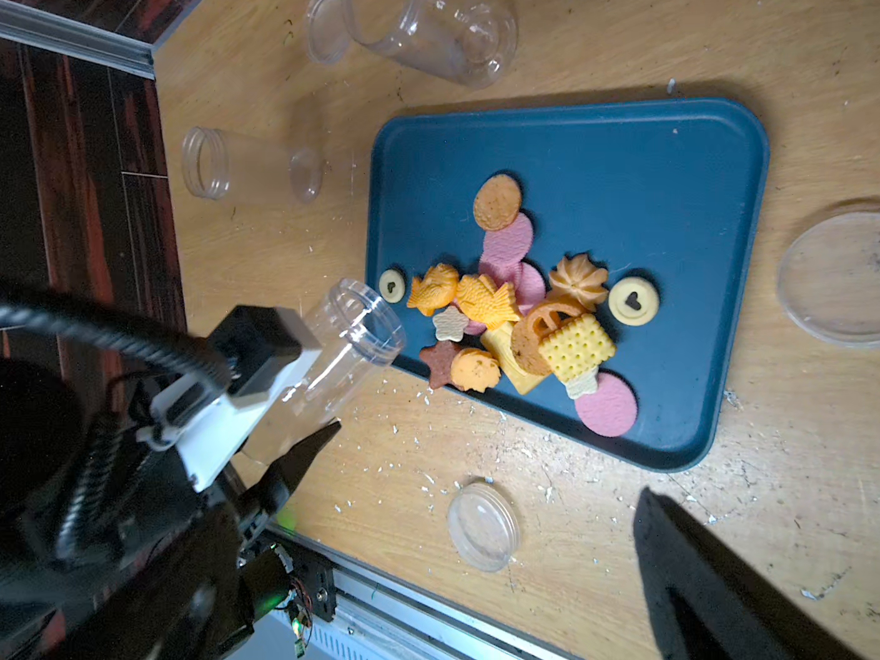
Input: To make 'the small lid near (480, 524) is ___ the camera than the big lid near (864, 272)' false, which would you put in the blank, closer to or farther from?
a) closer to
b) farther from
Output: a) closer to
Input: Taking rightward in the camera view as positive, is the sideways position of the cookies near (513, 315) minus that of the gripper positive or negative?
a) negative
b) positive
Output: b) positive
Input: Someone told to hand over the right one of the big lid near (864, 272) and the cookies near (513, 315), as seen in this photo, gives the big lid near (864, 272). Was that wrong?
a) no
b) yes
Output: a) no
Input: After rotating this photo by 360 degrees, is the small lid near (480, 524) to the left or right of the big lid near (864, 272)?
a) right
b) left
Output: b) left
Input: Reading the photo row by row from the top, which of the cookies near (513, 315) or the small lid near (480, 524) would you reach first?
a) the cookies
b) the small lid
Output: a) the cookies
